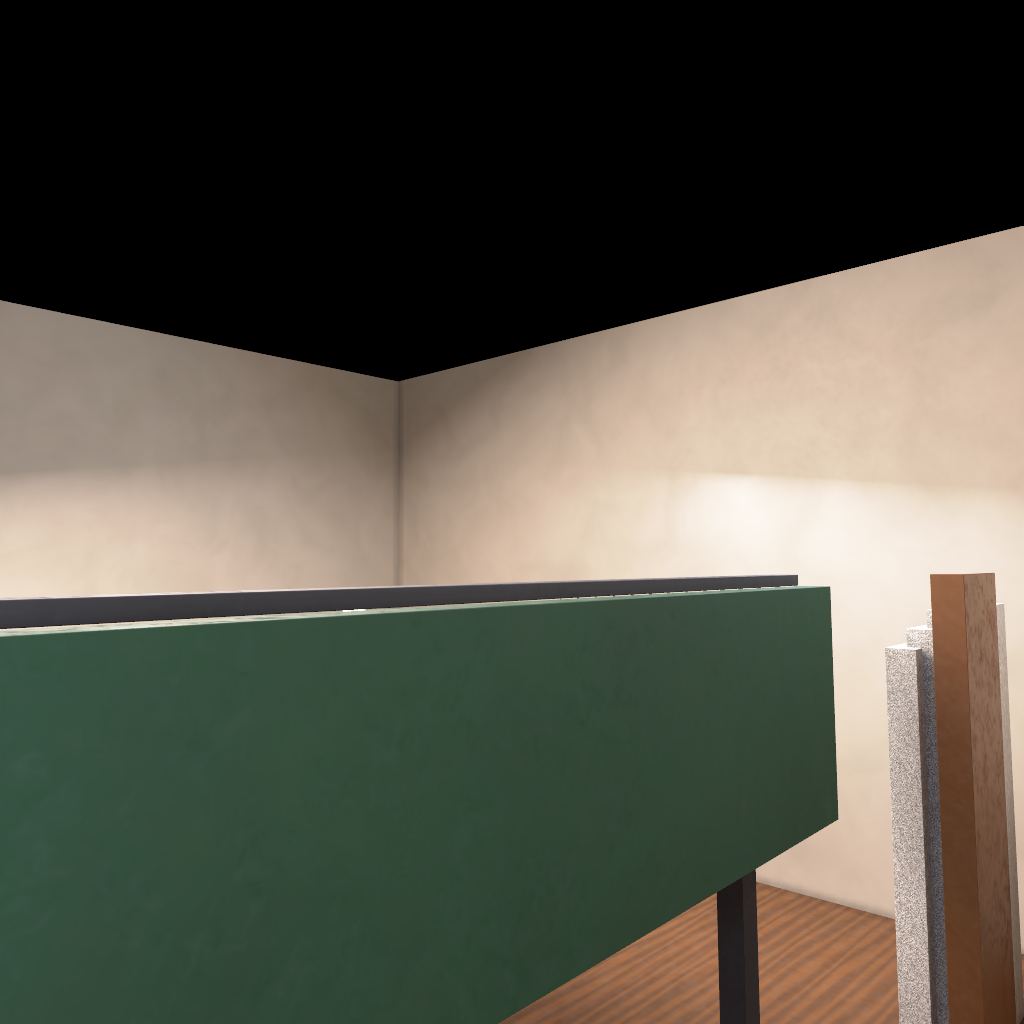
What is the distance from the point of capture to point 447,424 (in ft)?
16.554

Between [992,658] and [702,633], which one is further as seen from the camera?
[992,658]

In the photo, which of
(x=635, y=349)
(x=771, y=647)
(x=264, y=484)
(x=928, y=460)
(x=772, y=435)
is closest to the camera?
(x=771, y=647)

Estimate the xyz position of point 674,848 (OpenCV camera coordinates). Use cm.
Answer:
(30.6, 63.4, 154.3)

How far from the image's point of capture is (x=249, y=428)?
4.579m

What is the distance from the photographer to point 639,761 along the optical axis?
4.837 ft

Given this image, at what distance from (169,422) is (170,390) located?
168 mm

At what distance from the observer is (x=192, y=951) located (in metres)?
0.861

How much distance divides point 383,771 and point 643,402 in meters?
3.248

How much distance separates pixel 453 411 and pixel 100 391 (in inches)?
76.29

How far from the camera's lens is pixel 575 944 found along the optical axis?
1317 millimetres

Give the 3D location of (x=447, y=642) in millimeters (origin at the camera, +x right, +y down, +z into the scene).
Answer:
(-90, 183, 1148)

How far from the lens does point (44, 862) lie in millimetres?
763

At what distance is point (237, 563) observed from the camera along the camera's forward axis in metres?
4.483

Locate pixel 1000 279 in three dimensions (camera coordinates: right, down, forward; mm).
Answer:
(1804, -859, 3025)

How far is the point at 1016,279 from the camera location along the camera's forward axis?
299.0 centimetres

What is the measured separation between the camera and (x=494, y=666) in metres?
1.214

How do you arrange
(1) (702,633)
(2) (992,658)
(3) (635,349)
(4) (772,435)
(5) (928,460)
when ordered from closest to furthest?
(1) (702,633) < (2) (992,658) < (5) (928,460) < (4) (772,435) < (3) (635,349)

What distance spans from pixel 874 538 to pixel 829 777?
148.3 cm

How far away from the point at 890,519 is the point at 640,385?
53.96 inches

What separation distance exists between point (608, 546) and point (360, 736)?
10.575 feet

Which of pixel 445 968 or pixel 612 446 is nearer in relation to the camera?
pixel 445 968

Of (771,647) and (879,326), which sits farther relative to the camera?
(879,326)
